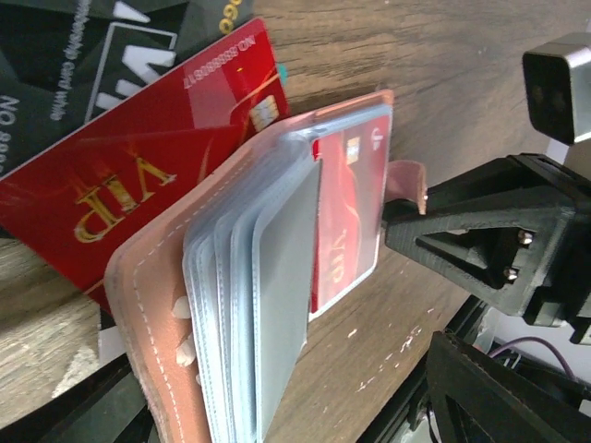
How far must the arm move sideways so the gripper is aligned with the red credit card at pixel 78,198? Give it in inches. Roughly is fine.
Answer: Left by 2 in.
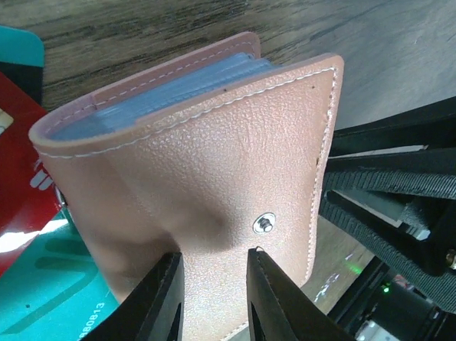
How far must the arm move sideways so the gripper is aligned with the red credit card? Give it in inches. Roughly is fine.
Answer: Left by 2 in.
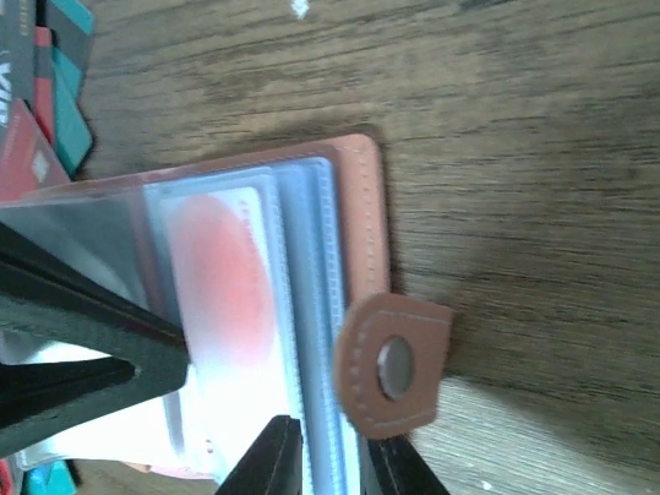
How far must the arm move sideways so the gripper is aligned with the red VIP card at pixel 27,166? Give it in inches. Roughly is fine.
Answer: Left by 5 in.
